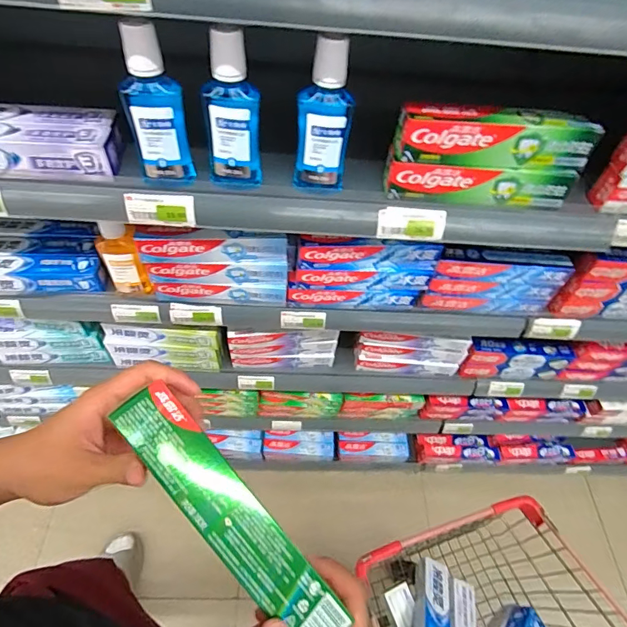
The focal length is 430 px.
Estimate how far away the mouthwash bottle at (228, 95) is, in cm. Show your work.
Endpoints: (228, 25), (232, 185)
Physical span ≈ 18.9 cm
Span in the image = √((232 - 228)² + (185 - 25)²) = 160 px
Depth = focal length · physical span / span in the image = 430 · 18.9 / 160 = 50.8 cm
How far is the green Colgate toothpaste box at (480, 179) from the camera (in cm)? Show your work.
Endpoints: (385, 170), (568, 193)
Physical span ≈ 24.4 cm
Span in the image = √((568 - 385)² + (193 - 170)²) = 184 px
Depth = focal length · physical span / span in the image = 430 · 24.4 / 184 = 57.0 cm
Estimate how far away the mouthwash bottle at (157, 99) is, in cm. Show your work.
Endpoints: (137, 18), (165, 180)
Physical span ≈ 19.1 cm
Span in the image = √((165 - 137)² + (180 - 18)²) = 164 px
Depth = focal length · physical span / span in the image = 430 · 19.1 / 164 = 50.1 cm
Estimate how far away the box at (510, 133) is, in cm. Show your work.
Endpoints: (395, 133), (598, 143)
Physical span ≈ 25.0 cm
Span in the image = √((598 - 395)² + (143 - 133)²) = 203 px
Depth = focal length · physical span / span in the image = 430 · 25.0 / 203 = 53.0 cm
